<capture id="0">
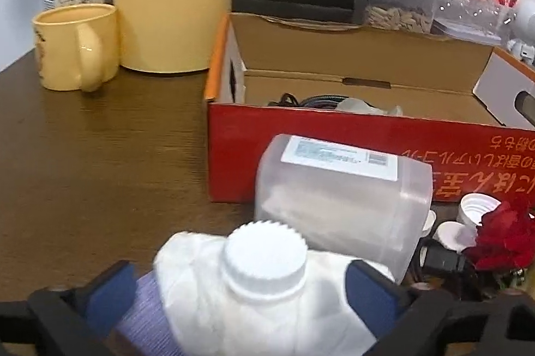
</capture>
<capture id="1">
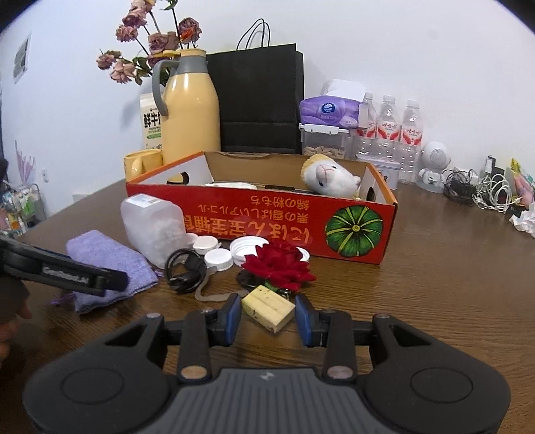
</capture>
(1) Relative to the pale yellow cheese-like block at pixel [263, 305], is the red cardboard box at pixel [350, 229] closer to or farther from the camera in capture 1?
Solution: farther
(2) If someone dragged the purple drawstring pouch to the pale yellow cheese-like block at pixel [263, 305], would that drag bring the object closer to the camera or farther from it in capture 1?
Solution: closer
